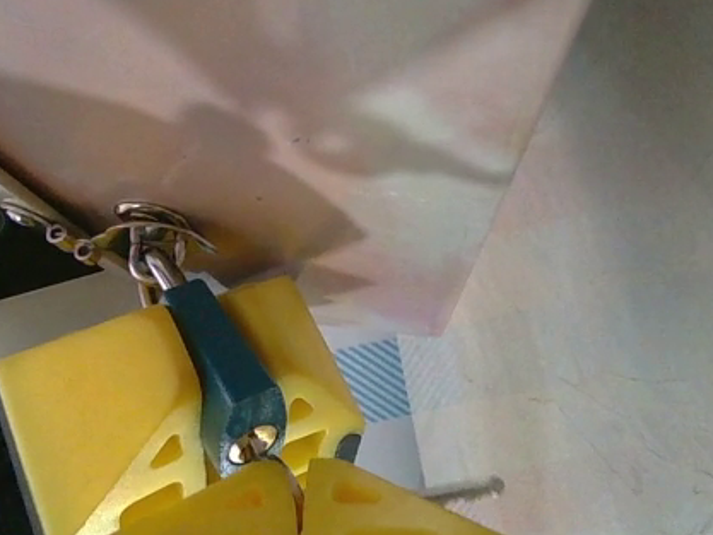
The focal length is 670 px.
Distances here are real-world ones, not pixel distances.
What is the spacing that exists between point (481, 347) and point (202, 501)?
1.069 ft

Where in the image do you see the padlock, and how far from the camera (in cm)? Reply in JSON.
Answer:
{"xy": [228, 387], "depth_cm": 9.0}

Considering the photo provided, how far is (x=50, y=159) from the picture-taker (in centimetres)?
9.3

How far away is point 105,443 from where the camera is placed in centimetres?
9.6

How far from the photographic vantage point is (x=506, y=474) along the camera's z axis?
0.389 metres

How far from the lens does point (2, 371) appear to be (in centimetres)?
10.4

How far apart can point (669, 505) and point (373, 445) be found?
1.805 ft

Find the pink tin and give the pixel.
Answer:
(262,36)

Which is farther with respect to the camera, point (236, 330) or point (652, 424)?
point (652, 424)

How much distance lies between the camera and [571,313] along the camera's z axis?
0.862 ft

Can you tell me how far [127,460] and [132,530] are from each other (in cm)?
2.6

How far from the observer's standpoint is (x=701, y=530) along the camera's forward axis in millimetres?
207

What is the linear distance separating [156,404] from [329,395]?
0.027m

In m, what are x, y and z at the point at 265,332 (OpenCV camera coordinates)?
(-0.014, 0.010, 0.102)

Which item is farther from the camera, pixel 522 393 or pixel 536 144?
pixel 522 393

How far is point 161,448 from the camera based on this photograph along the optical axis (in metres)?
0.098

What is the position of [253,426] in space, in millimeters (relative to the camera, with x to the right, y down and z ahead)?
(-15, 22, 95)

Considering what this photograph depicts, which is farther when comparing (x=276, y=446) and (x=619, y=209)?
(x=619, y=209)

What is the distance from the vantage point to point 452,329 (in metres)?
0.443
